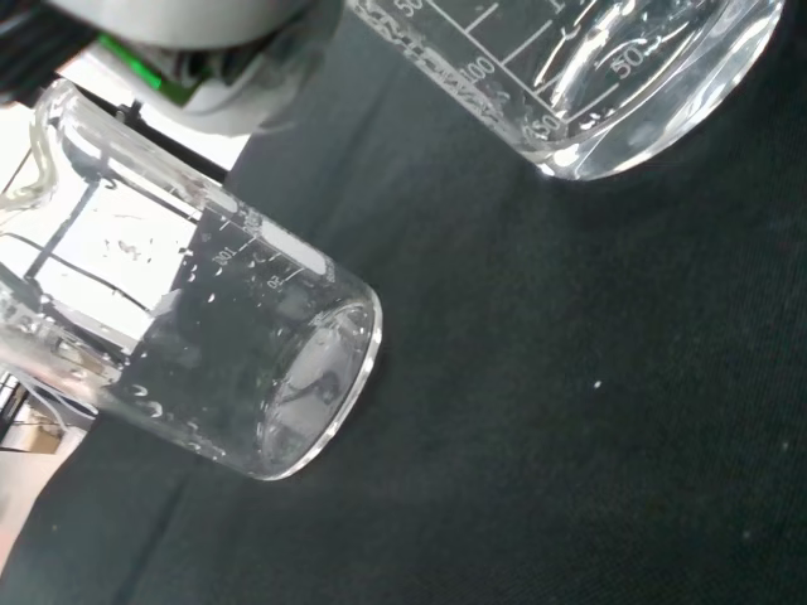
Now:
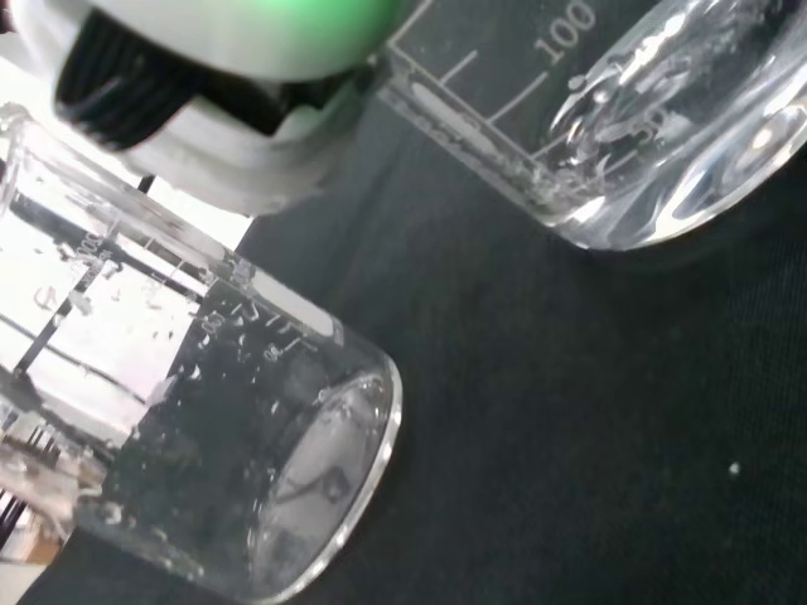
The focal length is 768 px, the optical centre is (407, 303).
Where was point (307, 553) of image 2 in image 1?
[305, 442]
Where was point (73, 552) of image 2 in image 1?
[94, 447]
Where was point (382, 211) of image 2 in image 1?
[371, 149]
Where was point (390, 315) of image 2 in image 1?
[375, 249]
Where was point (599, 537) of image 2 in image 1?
[516, 427]
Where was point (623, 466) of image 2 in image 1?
[537, 378]
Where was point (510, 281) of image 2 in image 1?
[472, 227]
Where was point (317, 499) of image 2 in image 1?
[313, 401]
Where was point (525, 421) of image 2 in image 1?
[474, 343]
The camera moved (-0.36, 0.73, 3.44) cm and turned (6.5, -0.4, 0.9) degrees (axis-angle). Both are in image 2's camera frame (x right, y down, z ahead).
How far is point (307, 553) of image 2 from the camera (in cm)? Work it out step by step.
In image 1: (305, 442)
Lens distortion: small
Corrected for the turn = (305, 442) rotated by (-6.5, 0.4, -0.9) degrees = (311, 536)
Disparity in y = 536 - 553 = -17 px
Pixels from centre = 536 - 303 = 233 px
Depth = (focal length · move down - pixels from centre · move ahead) / disparity = (768 · 0.73 - 233 · 3.44) / (-17) = (560.64 - 801.52) / (-17) = -240.88 / (-17) = 14.2 cm
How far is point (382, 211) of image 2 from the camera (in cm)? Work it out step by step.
In image 1: (371, 149)
Lens distortion: small
Corrected for the turn = (371, 149) rotated by (-6.5, 0.4, -0.9) degrees = (375, 239)
Disparity in y = 239 - 211 = 28 px
Pixels from centre = 239 - 303 = -64 px
Depth = (focal length · move down - pixels from centre · move ahead) / disparity = (768 · 0.73 - (-64) · 3.44) / 28 = (560.64 - (-220.16)) / 28 = 780.8 / 28 = 27.9 cm
